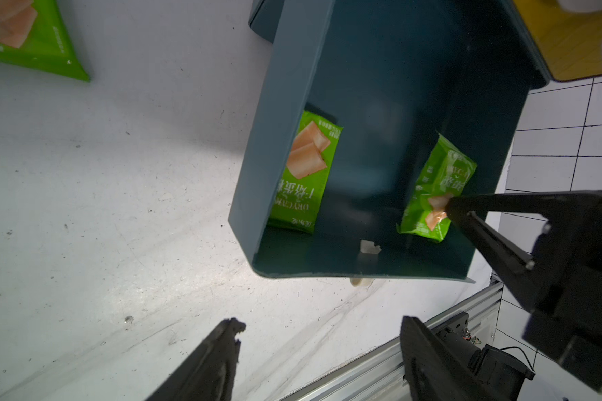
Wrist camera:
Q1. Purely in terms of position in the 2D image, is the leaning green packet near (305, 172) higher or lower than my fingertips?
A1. Higher.

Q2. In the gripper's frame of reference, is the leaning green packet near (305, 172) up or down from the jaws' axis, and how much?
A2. 0.036 meters up.

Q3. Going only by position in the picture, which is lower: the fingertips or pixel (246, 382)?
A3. Pixel (246, 382).

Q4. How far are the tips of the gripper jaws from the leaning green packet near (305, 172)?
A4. 0.081 meters.

